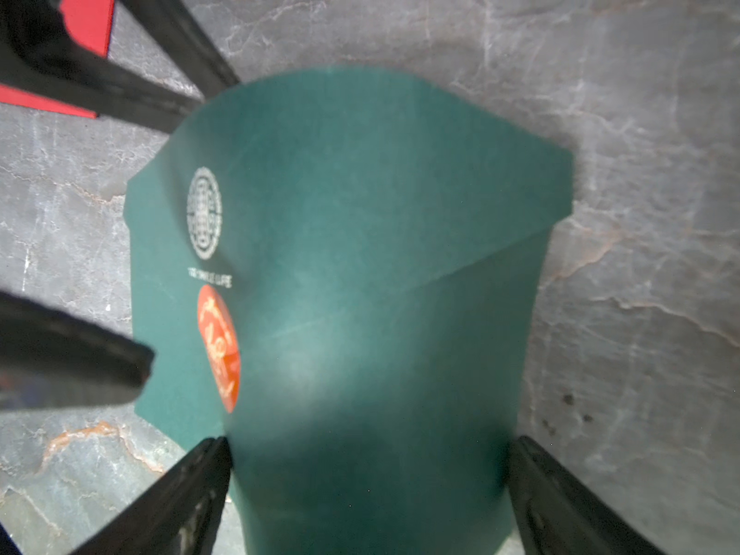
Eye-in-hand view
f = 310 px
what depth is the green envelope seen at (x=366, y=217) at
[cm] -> I'd estimate 7.1 cm.
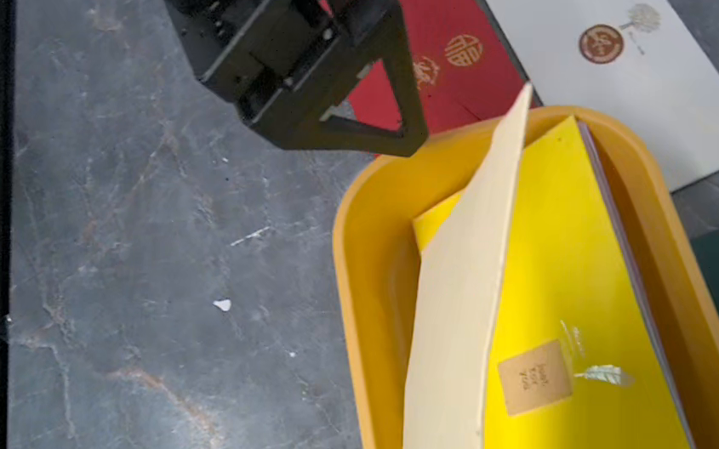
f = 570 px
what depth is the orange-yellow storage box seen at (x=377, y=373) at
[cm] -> I'd estimate 27.1 cm.
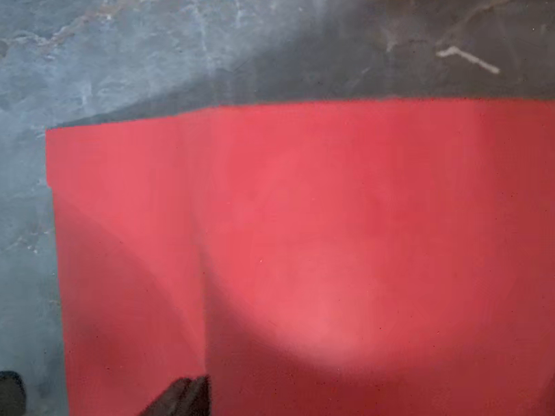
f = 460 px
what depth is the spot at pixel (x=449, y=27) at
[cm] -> I'd estimate 9.3 cm.
